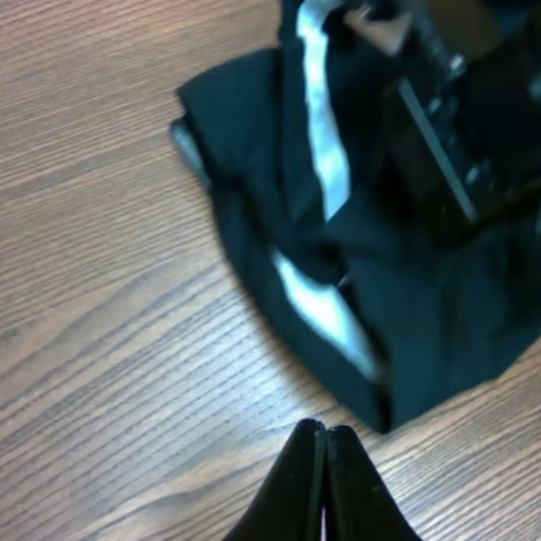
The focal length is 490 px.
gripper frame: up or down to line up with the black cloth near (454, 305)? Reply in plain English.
Shift down.
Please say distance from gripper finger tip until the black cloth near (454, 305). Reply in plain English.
I estimate 22.4 centimetres.
